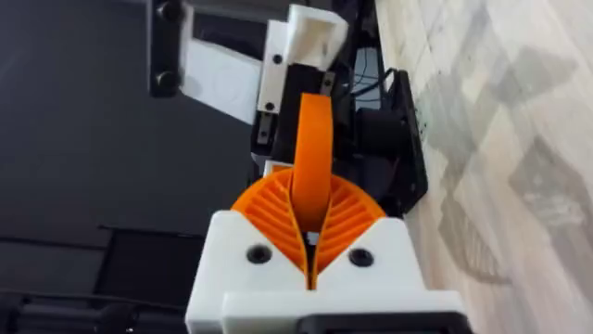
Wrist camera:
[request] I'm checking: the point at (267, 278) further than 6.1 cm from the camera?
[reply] Yep.
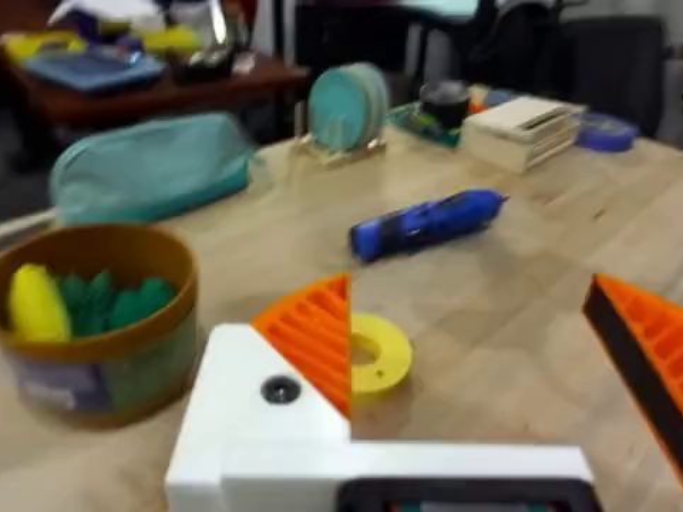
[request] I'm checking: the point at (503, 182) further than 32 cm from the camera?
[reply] Yep.
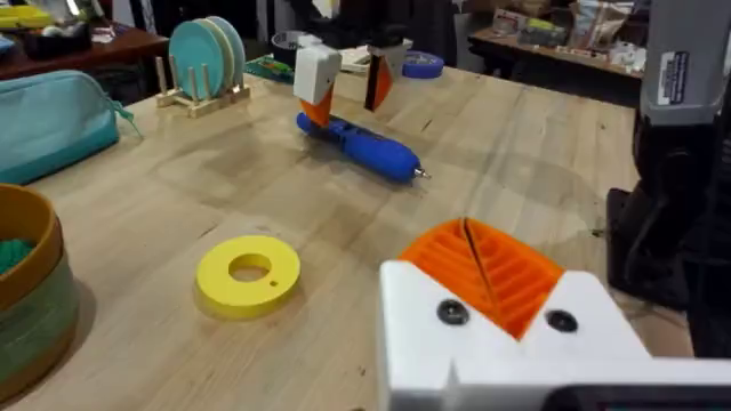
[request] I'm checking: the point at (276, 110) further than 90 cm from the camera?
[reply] Nope.
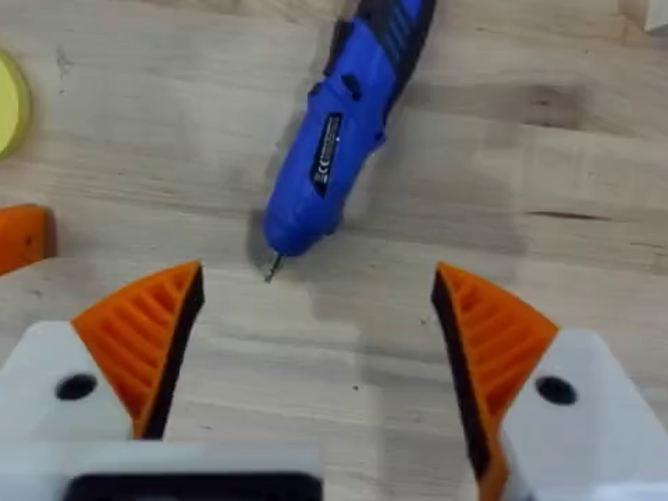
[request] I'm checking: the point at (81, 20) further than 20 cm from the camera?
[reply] Yep.
